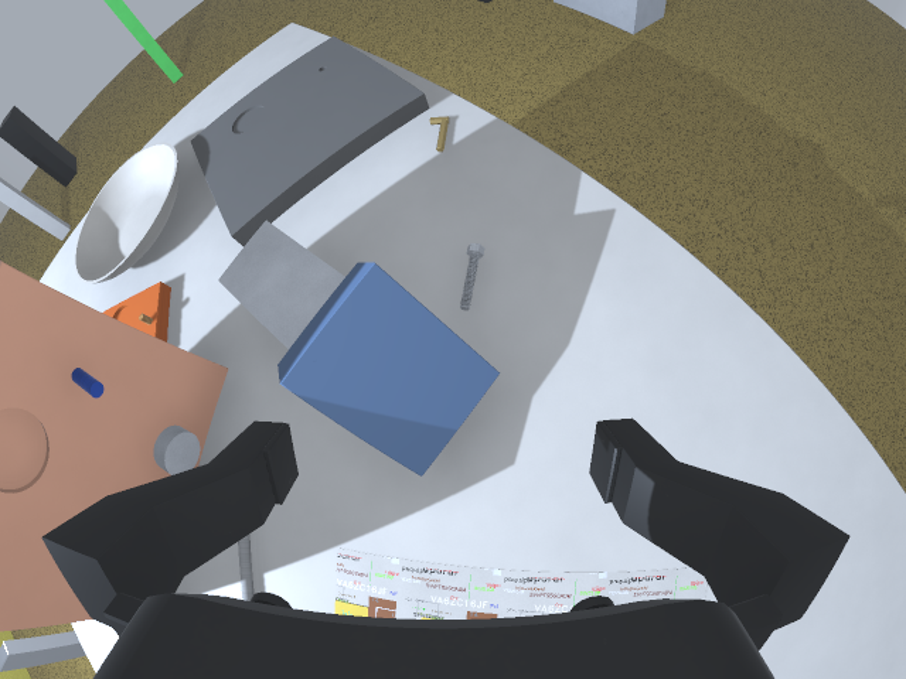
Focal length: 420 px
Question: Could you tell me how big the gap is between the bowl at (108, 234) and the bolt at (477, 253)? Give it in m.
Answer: roughly 0.27 m

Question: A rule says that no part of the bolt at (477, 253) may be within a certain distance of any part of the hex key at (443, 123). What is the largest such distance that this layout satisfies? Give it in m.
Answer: roughly 0.09 m

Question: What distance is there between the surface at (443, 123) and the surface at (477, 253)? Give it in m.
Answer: roughly 0.12 m

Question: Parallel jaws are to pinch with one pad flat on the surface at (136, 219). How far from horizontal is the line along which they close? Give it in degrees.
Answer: roughly 90°

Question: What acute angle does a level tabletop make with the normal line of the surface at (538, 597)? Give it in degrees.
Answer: roughly 90°

